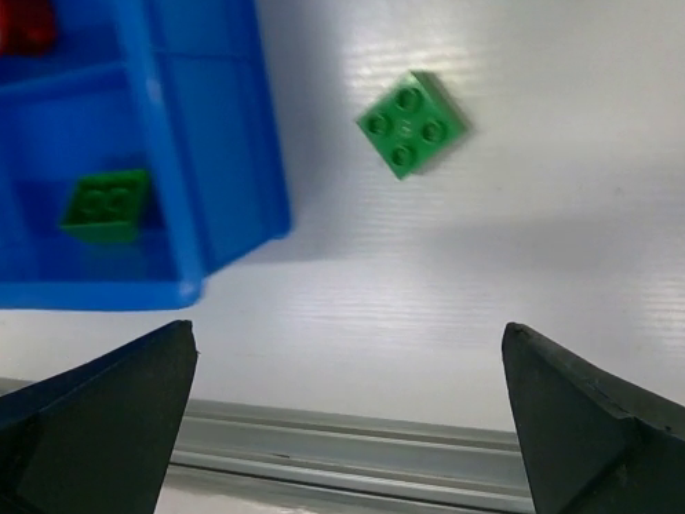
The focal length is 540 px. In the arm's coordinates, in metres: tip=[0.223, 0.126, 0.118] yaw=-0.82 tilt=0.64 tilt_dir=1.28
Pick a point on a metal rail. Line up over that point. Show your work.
Metal rail: pixel (370, 451)
Where the gripper would land: (441, 233)
Gap right in the image ≈ -0.038 m
Gap up in the image ≈ -0.137 m
Image right, in the arm's axes = (cos(yaw), sin(yaw)) = (cos(-0.82), sin(-0.82)) = (0.682, -0.731)
Image up, in the arm's axes = (-sin(yaw), cos(yaw)) = (0.731, 0.682)
Move = gap right × image right + gap up × image up = -0.038 × (0.682, -0.731) + (-0.137) × (0.731, 0.682) = (-0.126, -0.066) m
Goal = tip + move = (0.223, 0.126) + (-0.126, -0.066) = (0.097, 0.060) m
Length of the move = √((-0.126)² + (-0.066)²) = 0.142 m
Lined up before moving (within 0.02 m)? 0.142 ≥ 0.02, so no
